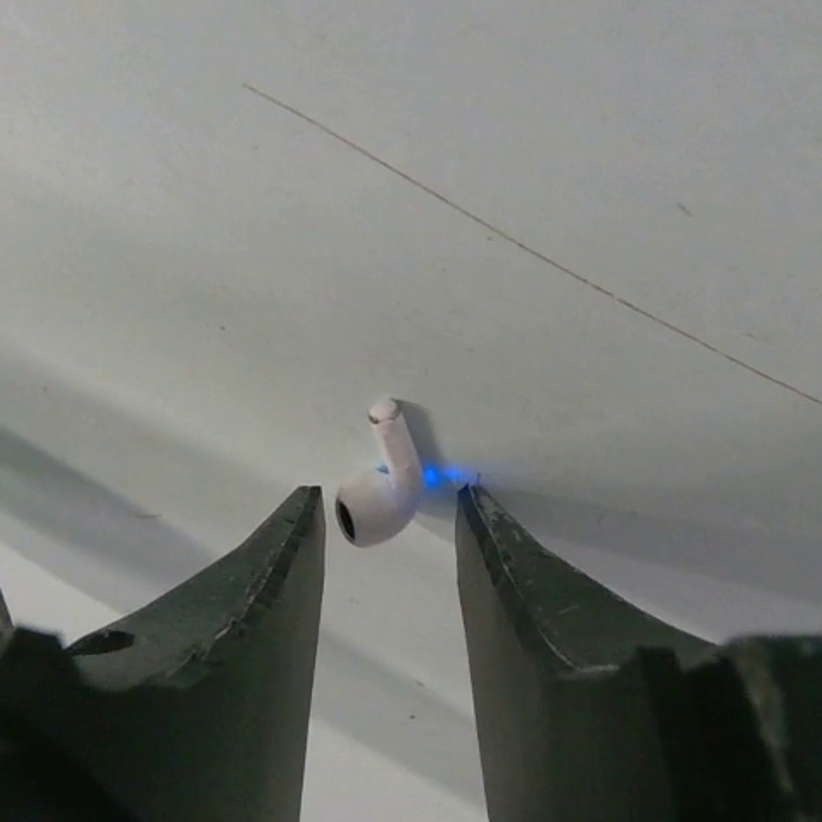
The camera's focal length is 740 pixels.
How far would the fingers have to move in a straight line to touch the small white stemmed earbud? Answer: 2 mm.
